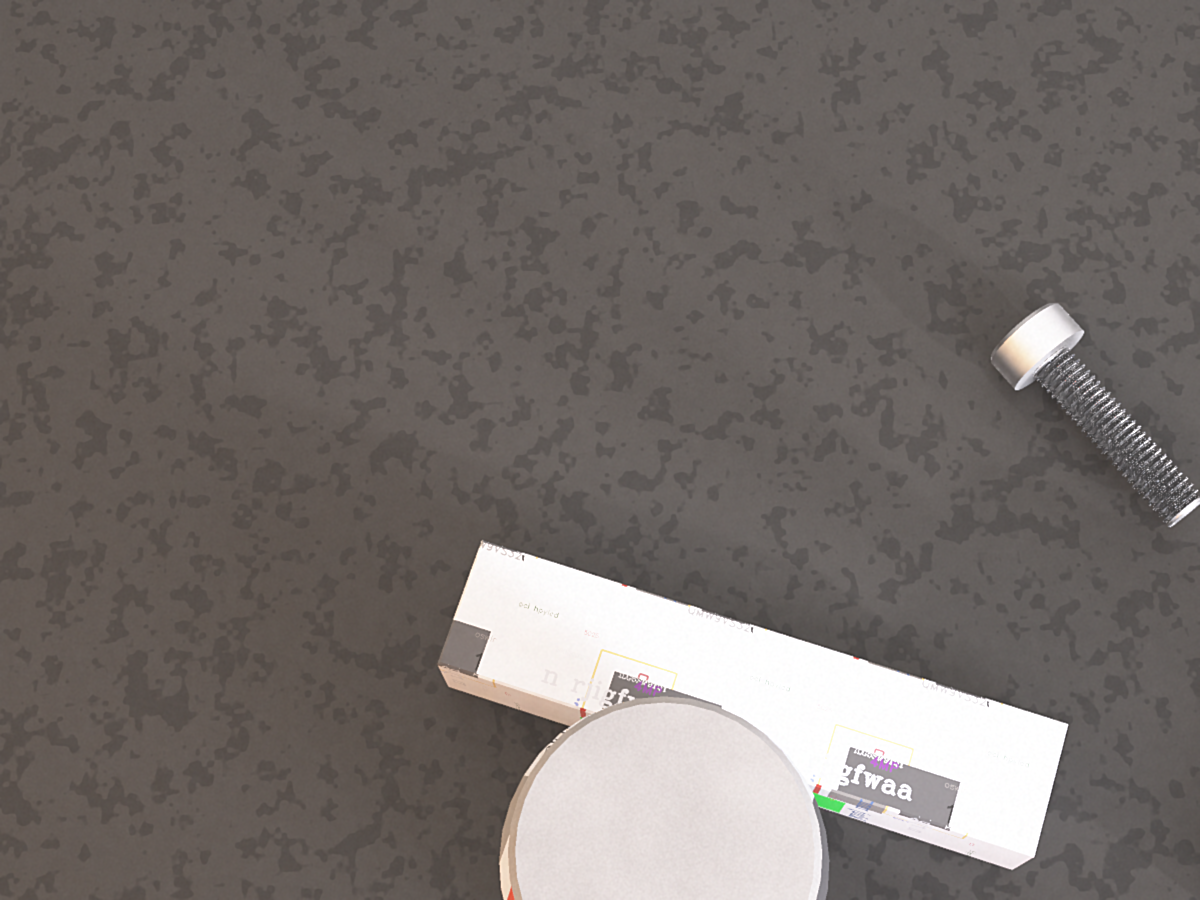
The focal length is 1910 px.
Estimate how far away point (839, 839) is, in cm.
62.3
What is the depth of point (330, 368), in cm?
67.9
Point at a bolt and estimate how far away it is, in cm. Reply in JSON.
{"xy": [1090, 405], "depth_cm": 64.8}
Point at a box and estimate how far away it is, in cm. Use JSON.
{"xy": [776, 682], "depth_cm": 60.2}
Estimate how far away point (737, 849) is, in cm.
47.7
